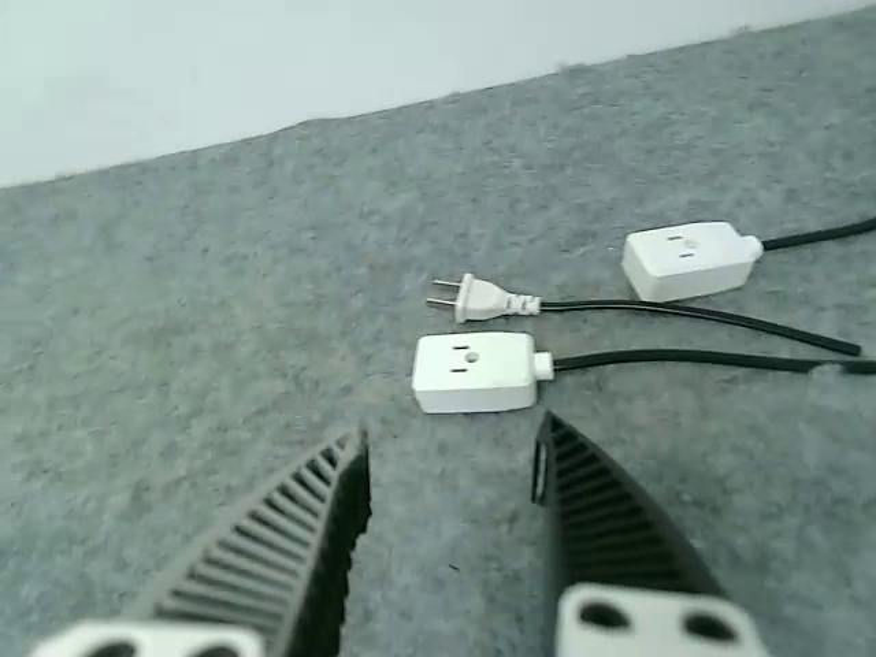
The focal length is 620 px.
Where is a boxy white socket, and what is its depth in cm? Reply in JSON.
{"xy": [472, 372], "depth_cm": 25.5}
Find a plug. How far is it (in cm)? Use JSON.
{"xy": [472, 294], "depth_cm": 29.8}
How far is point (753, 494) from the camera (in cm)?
21.8
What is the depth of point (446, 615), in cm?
21.3
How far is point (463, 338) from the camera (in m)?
0.268
